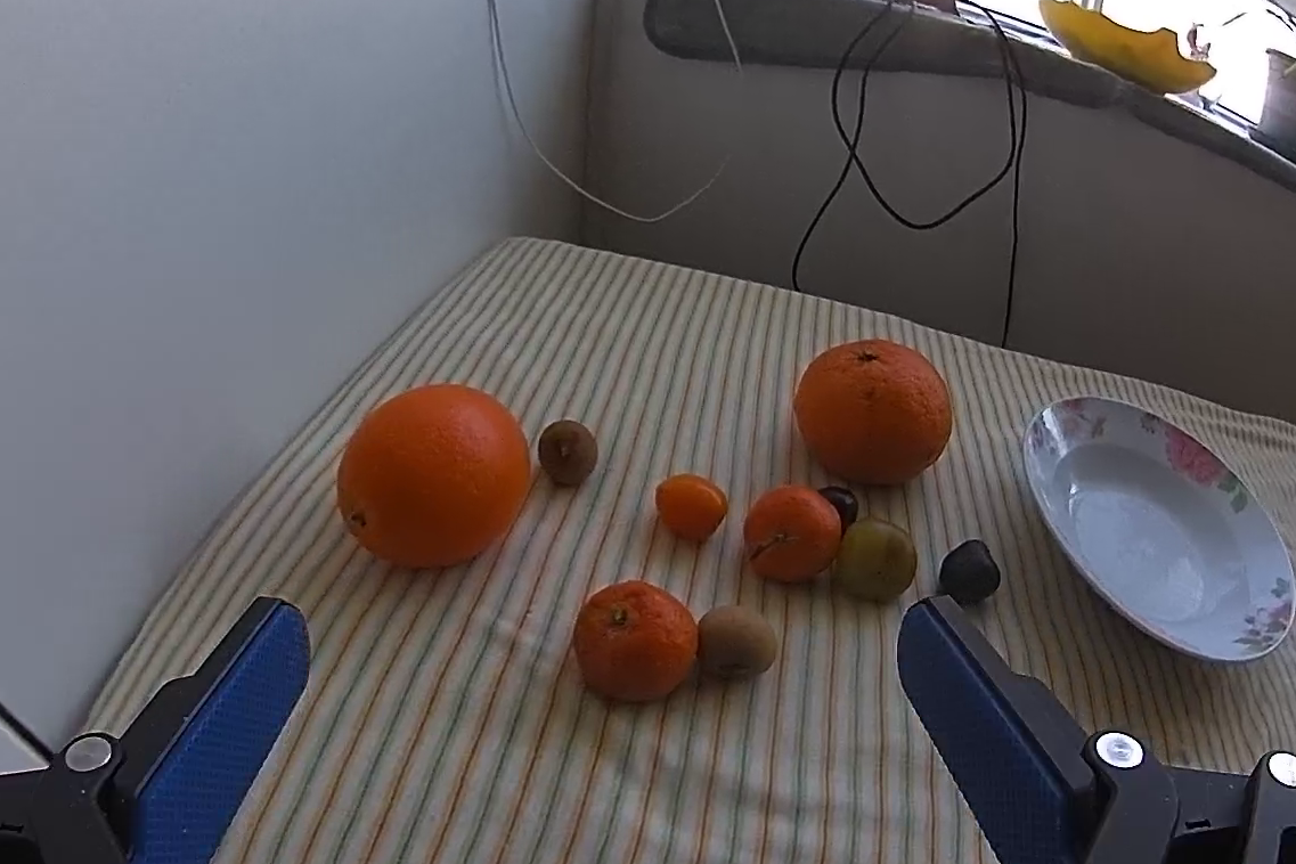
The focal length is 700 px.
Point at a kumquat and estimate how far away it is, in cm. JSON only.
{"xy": [691, 505], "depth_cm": 26.8}
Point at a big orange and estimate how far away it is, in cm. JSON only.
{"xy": [432, 490], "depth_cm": 22.9}
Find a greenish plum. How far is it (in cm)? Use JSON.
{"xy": [877, 562], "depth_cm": 24.2}
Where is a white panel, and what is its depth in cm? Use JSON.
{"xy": [107, 41], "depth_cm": 15.3}
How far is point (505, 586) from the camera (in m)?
0.25
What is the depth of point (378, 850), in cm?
16.3
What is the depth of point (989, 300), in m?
0.58
